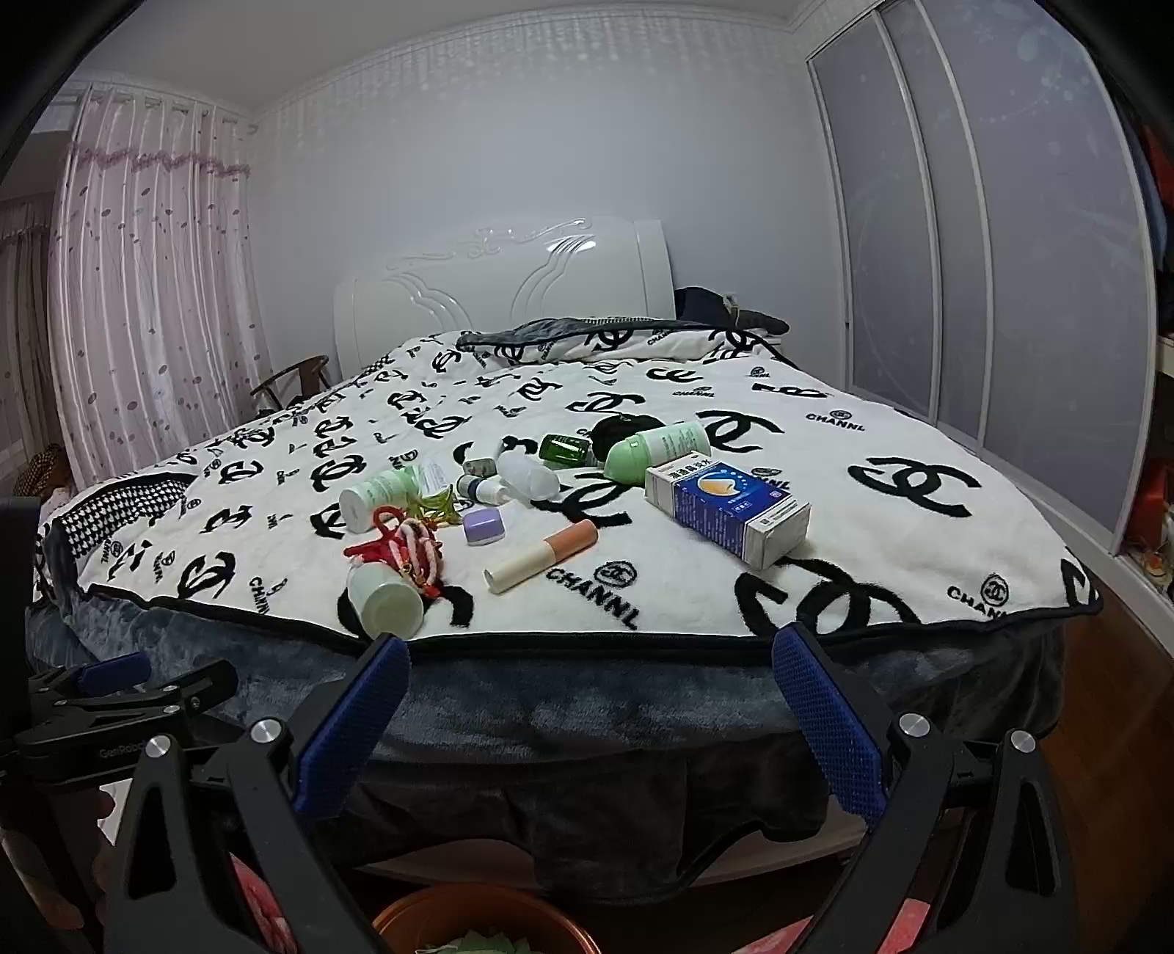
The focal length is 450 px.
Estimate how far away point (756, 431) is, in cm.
45.7
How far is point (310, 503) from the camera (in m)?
0.494
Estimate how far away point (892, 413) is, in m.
0.439
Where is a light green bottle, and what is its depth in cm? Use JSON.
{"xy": [650, 448], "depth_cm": 37.7}
